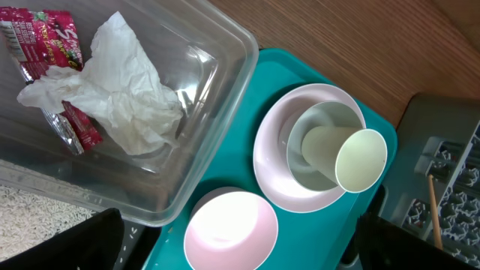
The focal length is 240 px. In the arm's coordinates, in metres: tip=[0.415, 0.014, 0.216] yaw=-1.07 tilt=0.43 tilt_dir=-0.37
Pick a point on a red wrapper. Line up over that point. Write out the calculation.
Red wrapper: pixel (37, 37)
Where the gripper would land: (180, 131)
Gap right in the image ≈ -0.124 m
Gap up in the image ≈ 0.096 m
Image right, in the arm's axes = (cos(yaw), sin(yaw)) = (cos(-1.07), sin(-1.07)) = (0.480, -0.877)
Image up, in the arm's axes = (-sin(yaw), cos(yaw)) = (0.877, 0.480)
Move = gap right × image right + gap up × image up = -0.124 × (0.480, -0.877) + 0.096 × (0.877, 0.480) = (0.025, 0.155) m
New position = tip + move = (0.415, 0.014) + (0.025, 0.155) = (0.440, 0.169) m
Distance to move = √(0.025² + 0.155²) = 0.157 m
Already lined up (within 0.02 m)? 0.157 ≥ 0.02, so no
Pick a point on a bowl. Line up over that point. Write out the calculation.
Bowl: pixel (301, 162)
Where the gripper would land: (180, 131)
Gap right in the image ≈ 0.167 m
Gap up in the image ≈ -0.051 m
Image right, in the arm's axes = (cos(yaw), sin(yaw)) = (cos(-1.07), sin(-1.07)) = (0.480, -0.877)
Image up, in the arm's axes = (-sin(yaw), cos(yaw)) = (0.877, 0.480)
Move = gap right × image right + gap up × image up = 0.167 × (0.480, -0.877) + (-0.051) × (0.877, 0.480) = (0.035, -0.171) m
New position = tip + move = (0.415, 0.014) + (0.035, -0.171) = (0.450, -0.157) m
Distance to move = √(0.035² + (-0.171)²) = 0.175 m
Already lined up (within 0.02 m)? 0.175 ≥ 0.02, so no
